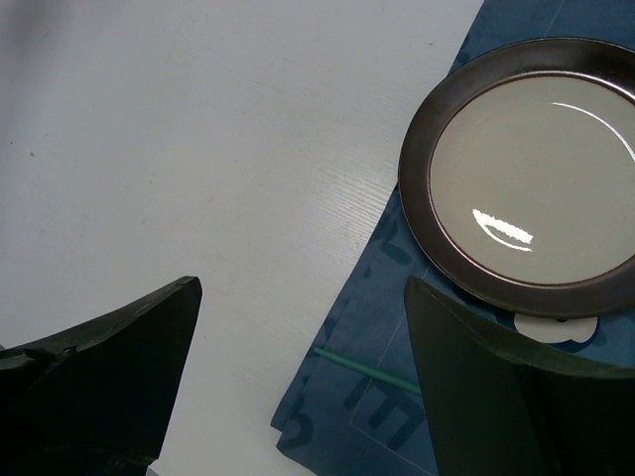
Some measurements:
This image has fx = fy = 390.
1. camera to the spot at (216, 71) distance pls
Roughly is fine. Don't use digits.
Four hundred twenty-seven millimetres
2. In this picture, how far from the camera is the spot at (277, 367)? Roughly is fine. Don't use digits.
Three hundred fifty-two millimetres
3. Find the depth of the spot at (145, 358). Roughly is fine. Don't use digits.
One hundred one millimetres
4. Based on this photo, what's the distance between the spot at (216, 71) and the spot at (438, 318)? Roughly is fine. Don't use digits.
Four hundred six millimetres
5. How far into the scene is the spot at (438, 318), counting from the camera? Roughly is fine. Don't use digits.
One hundred fourteen millimetres
